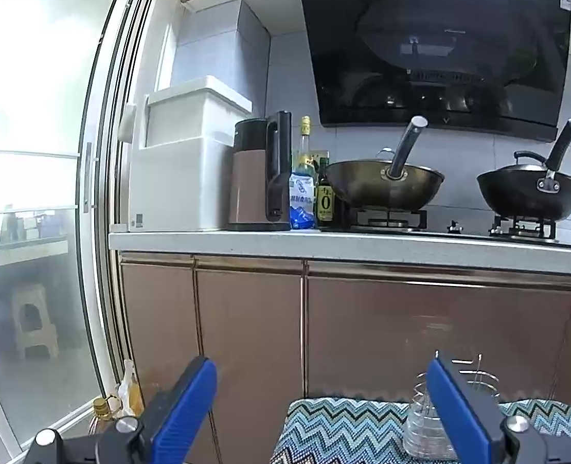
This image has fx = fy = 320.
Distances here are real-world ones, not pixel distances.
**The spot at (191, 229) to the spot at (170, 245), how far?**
2.8 inches

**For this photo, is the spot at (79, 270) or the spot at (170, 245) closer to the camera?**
the spot at (170, 245)

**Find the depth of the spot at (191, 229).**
27.2 inches

